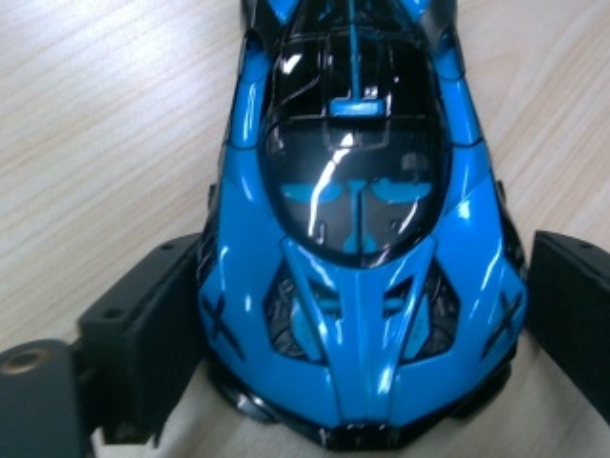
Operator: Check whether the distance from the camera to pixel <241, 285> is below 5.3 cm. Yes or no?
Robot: No
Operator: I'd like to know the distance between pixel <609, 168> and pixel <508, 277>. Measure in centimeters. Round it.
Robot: Roughly 7 cm
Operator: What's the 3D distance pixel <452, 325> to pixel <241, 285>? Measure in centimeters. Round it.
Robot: Roughly 4 cm
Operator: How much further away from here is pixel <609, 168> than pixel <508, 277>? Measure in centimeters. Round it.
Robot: Roughly 4 cm
